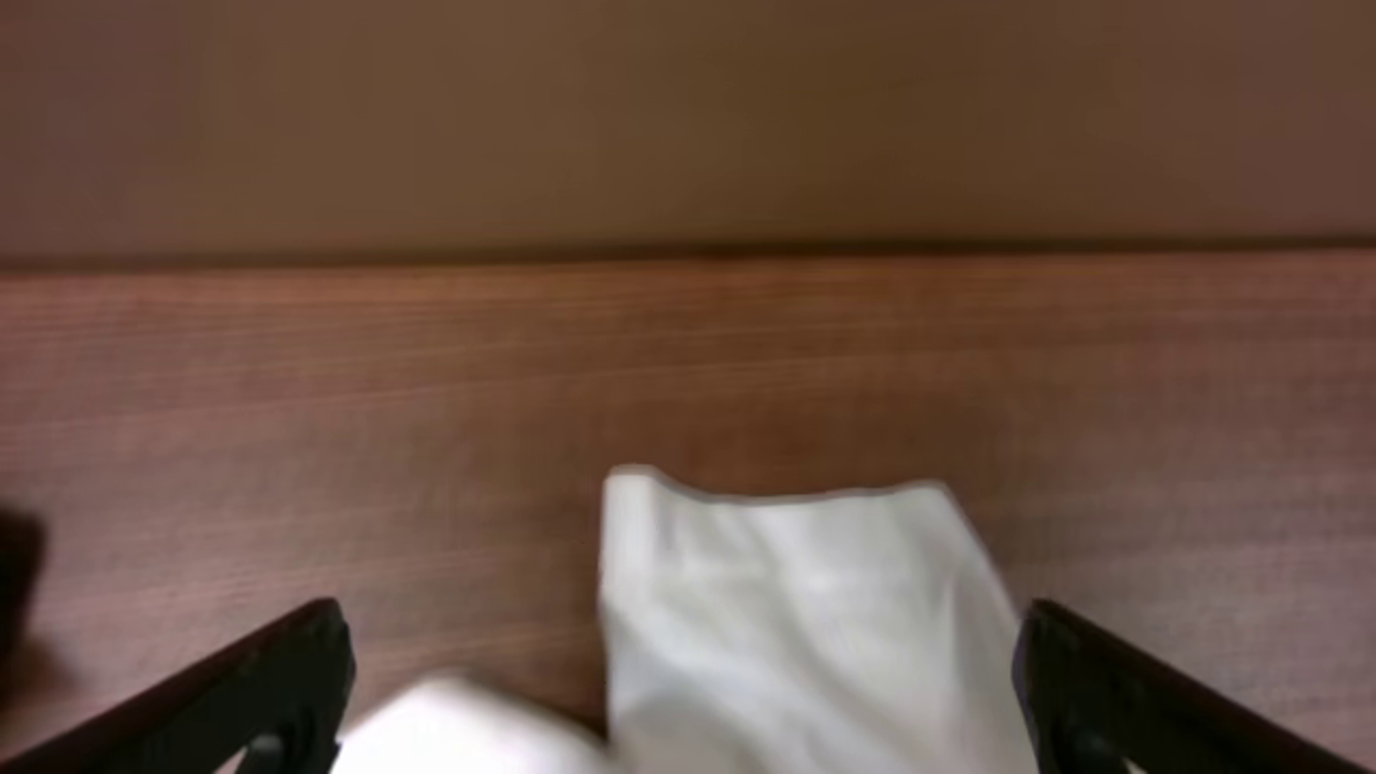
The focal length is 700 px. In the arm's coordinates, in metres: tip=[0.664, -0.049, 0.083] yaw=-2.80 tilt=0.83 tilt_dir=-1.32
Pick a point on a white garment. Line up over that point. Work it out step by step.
White garment: at (809, 622)
Where the gripper would land: (650, 646)
Offset right in the picture ≈ 0.042 m
Offset up in the picture ≈ 0.006 m
Picture right, in the arm's axes = (cos(yaw), sin(yaw)) = (cos(-2.80), sin(-2.80)) = (-0.942, -0.335)
Picture up, in the arm's axes = (-sin(yaw), cos(yaw)) = (0.335, -0.942)
Move = offset right · picture right + offset up · picture up = 0.042 · (-0.942, -0.335) + 0.006 · (0.335, -0.942) = (-0.038, -0.020) m
Goal = tip + move = (0.664, -0.049) + (-0.038, -0.020) = (0.626, -0.069) m
Length of the move = √((-0.038)² + (-0.020)²) = 0.043 m
Lined up to begin with (within 0.02 m)? 0.043 ≥ 0.02, so no
